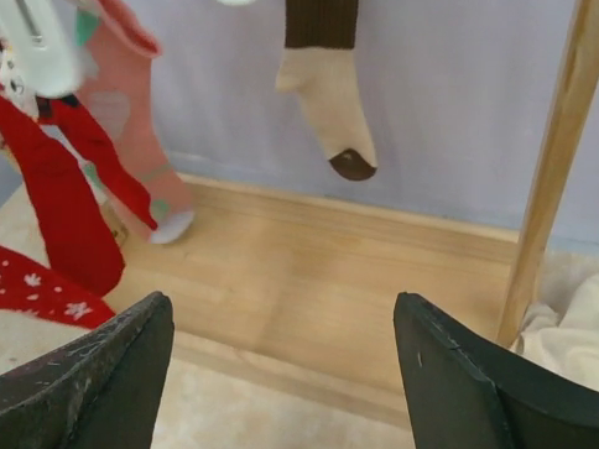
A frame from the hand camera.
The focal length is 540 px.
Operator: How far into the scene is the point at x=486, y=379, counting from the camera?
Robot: 3.3 in
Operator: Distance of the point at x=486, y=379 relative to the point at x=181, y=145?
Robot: 32.0 in
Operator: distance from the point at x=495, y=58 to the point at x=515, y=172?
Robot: 6.1 in
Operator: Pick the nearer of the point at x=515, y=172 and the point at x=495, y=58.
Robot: the point at x=495, y=58
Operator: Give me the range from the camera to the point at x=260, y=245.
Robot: 28.1 in
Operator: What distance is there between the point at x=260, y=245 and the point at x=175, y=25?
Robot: 11.7 in
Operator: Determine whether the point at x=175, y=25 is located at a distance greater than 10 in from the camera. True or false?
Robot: true
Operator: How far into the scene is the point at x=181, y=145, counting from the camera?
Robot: 33.5 in
